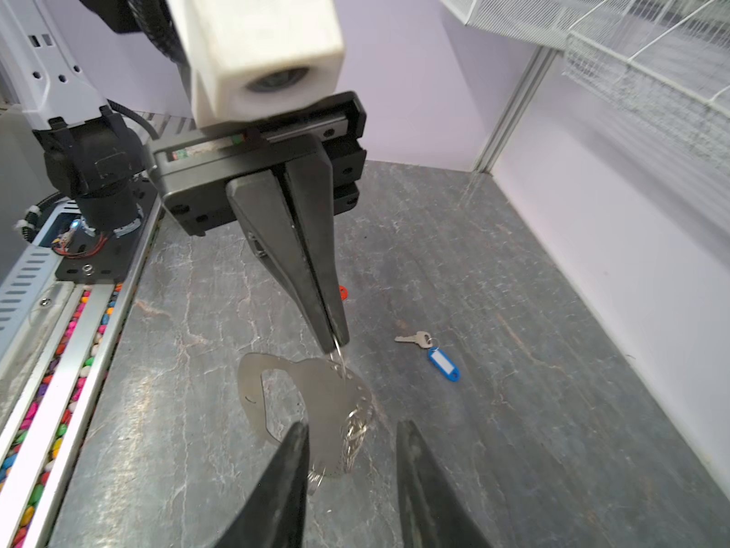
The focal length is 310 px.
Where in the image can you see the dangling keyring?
[321, 403]

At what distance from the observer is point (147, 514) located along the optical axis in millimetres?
253

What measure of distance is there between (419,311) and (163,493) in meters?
0.345

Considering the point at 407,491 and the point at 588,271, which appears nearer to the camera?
the point at 407,491

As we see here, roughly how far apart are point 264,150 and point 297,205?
0.027 metres

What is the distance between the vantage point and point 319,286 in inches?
5.33

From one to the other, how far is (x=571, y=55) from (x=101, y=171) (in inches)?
25.76

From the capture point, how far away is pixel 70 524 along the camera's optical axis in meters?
0.239

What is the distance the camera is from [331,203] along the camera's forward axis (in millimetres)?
137

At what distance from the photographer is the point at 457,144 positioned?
0.787 meters

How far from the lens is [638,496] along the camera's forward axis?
37.2cm

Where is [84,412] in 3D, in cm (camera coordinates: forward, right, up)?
(28.5, -26.8, -12.3)

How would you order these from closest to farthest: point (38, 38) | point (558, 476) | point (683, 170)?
point (38, 38) → point (558, 476) → point (683, 170)

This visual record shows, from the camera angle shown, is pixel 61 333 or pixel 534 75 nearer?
pixel 61 333

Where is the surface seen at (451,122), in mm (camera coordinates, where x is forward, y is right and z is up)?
(744, 207, 344)

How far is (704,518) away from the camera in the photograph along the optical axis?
37.6 cm

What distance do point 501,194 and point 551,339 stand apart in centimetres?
38.0

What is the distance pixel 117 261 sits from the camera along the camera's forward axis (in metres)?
0.380
